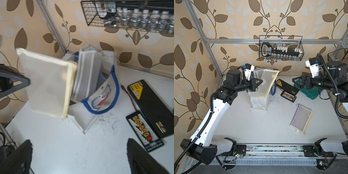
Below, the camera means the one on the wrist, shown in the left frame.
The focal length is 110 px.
front-most of the white canvas bag at (100, 97), the spot at (139, 93) ... The white canvas bag at (100, 97)
distant one of the spot at (33, 44), the spot at (33, 163) ... The spot at (33, 44)
the spot at (173, 76) camera distance ... 0.57m
